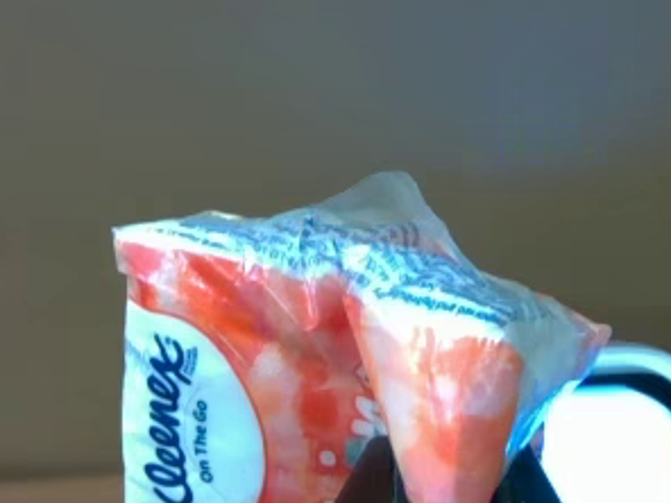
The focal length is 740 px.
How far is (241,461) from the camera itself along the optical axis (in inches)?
4.28

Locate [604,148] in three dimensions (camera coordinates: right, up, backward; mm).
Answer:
(79, 30, -205)

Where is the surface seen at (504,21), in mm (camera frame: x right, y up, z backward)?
(46, 62, -191)

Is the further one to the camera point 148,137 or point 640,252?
point 148,137

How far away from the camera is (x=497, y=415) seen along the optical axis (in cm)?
7.8

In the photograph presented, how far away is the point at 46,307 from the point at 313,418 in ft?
0.735

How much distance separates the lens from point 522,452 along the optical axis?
3.31 inches

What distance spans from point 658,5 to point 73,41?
16.8 centimetres

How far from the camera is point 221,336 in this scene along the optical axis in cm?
10.5

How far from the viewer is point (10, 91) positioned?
0.807ft

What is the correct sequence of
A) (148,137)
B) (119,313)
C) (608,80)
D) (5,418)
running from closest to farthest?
(608,80) → (148,137) → (119,313) → (5,418)

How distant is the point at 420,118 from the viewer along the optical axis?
0.214m

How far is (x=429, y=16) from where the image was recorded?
0.196m

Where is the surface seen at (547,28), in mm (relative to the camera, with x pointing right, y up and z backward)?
(57, 60, -189)

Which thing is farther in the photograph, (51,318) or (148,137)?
(51,318)

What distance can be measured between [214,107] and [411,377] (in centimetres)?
16.5

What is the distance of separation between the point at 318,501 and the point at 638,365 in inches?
4.38

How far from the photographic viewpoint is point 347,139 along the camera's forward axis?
0.737 feet

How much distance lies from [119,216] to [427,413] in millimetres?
204

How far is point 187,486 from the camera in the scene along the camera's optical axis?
0.114 metres

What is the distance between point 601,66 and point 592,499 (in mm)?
112

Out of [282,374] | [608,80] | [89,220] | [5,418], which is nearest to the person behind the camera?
[282,374]
